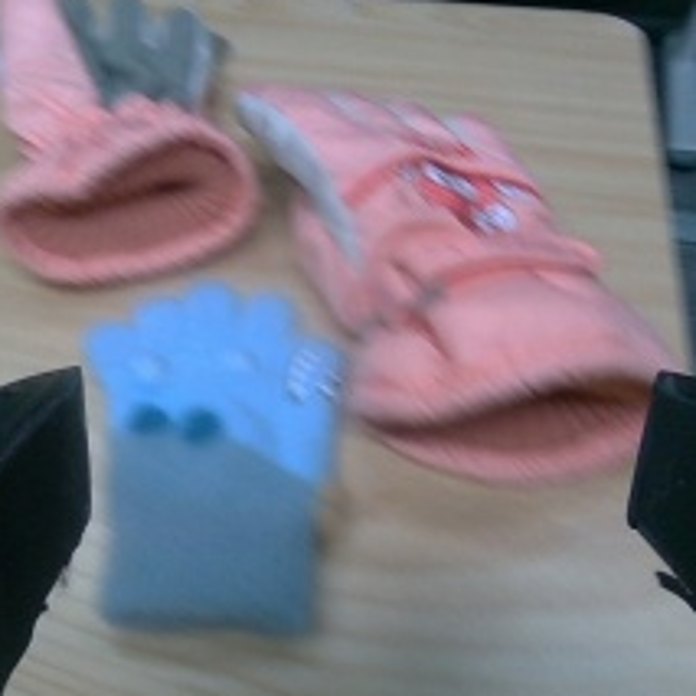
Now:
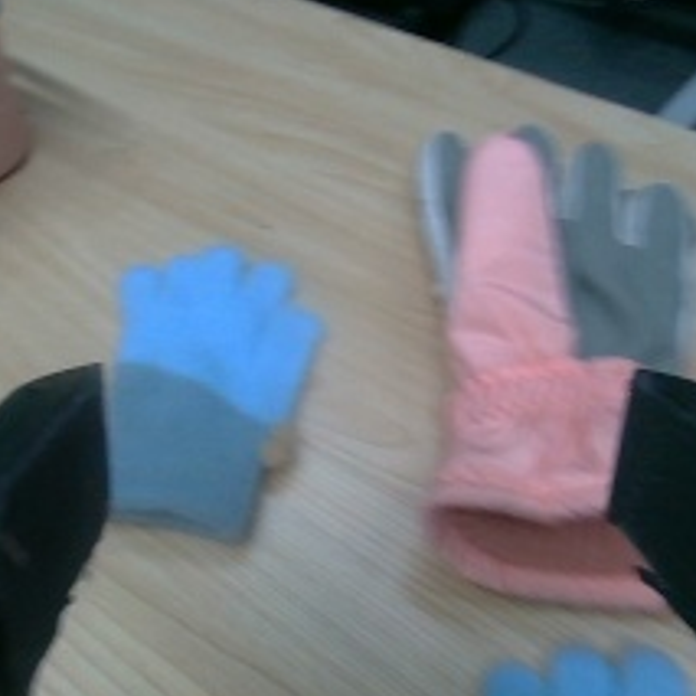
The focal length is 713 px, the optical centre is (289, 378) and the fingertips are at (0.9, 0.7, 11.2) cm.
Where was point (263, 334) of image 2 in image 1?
out of view
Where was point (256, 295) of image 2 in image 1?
out of view
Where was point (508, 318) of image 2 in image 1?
[42, 94]
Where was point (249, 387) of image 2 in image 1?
out of view
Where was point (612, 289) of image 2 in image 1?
[134, 69]
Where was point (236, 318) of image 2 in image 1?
out of view
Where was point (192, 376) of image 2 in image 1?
out of view
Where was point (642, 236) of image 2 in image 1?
[163, 40]
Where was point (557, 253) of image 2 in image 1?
[78, 48]
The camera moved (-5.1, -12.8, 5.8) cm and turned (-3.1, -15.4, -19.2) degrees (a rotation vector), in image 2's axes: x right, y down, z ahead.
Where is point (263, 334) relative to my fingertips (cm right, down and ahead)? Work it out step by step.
Same point in image 1: out of view, so can't triangulate
Estimated depth ≈ 28.5 cm
Right of the camera = (x - centre x) * depth / focal length = (263 - 289) * 28.5 / 713 = -1.0 cm
Down from the camera = (y - centre y) * depth / focal length = (334 - 378) * 28.5 / 713 = -1.8 cm
From the fingertips = (right, down, depth) - fingertips = (-1.0, -1.8, 28.5) - (0.9, 0.7, 11.2) = (-1.9, -2.5, 17.3) cm
Would closing now pinch that exact spot? no
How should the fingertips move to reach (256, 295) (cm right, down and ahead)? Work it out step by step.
Same point in image 1: out of view, so can't triangulate
Estimated depth ≈ 29.9 cm
Right of the camera = (x - centre x) * depth / focal length = (256 - 289) * 29.9 / 713 = -1.4 cm
Down from the camera = (y - centre y) * depth / focal length = (295 - 378) * 29.9 / 713 = -3.5 cm
From the fingertips = (right, down, depth) - fingertips = (-1.4, -3.5, 29.9) - (0.9, 0.7, 11.2) = (-2.3, -4.2, 18.7) cm
Would closing now pinch that exact spot? no
